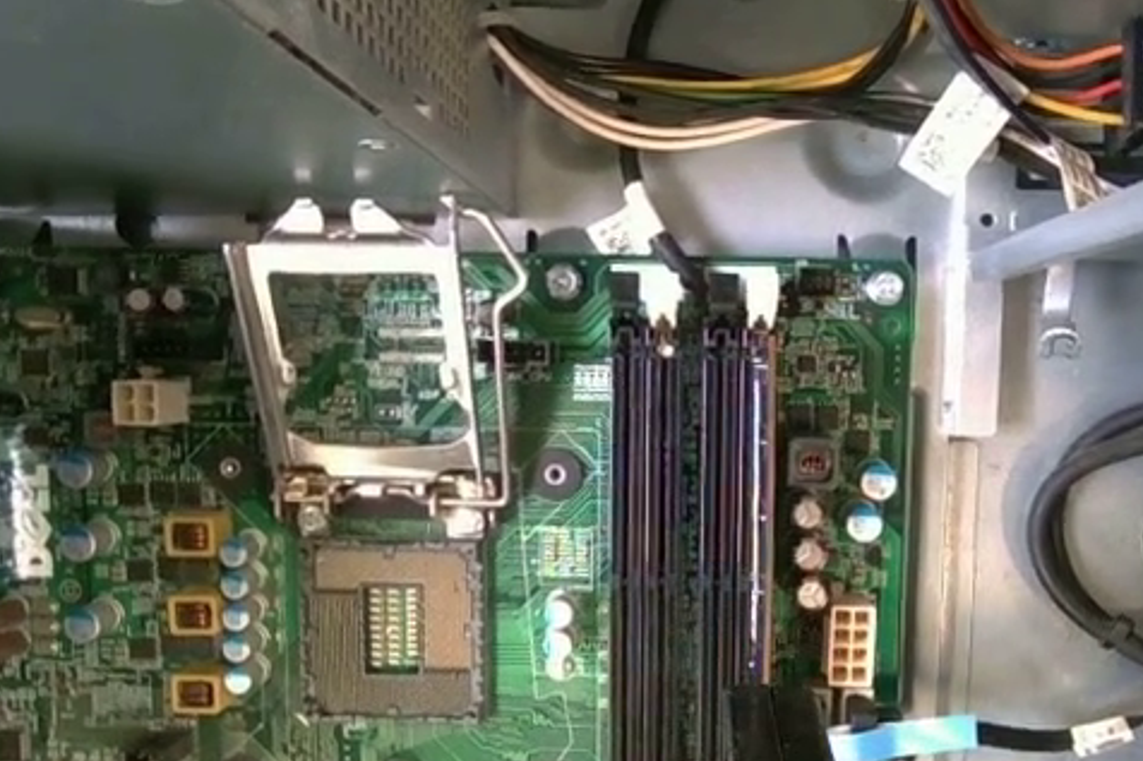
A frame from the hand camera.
From the image, the width of the open processor socket is estimated at 4 cm.
The distance from the camera to the open processor socket is 22 cm.
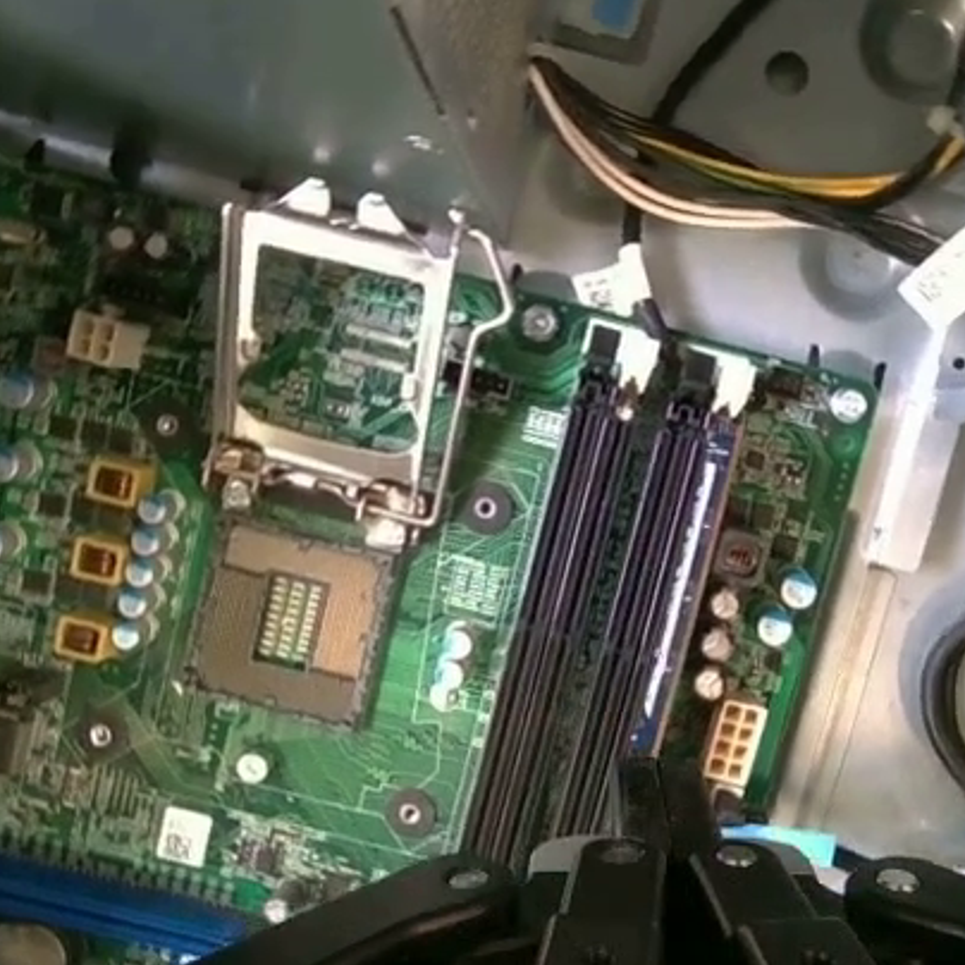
The distance from the camera to the open processor socket is 22 cm.
